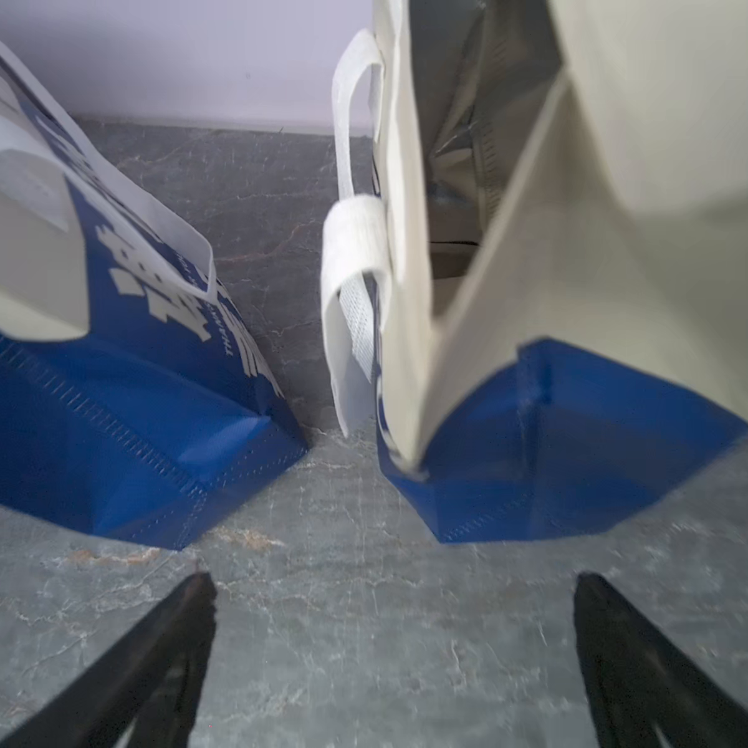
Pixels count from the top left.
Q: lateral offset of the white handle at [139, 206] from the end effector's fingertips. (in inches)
5.7 in to the left
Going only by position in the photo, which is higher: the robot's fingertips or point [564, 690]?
the robot's fingertips
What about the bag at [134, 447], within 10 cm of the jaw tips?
no
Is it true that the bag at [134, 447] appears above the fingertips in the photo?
yes
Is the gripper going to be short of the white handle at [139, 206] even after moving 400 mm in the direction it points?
no
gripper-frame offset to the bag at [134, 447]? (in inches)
5.2 in to the left / 1.8 in down / 4.4 in forward
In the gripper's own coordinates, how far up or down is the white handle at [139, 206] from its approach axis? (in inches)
2.2 in up
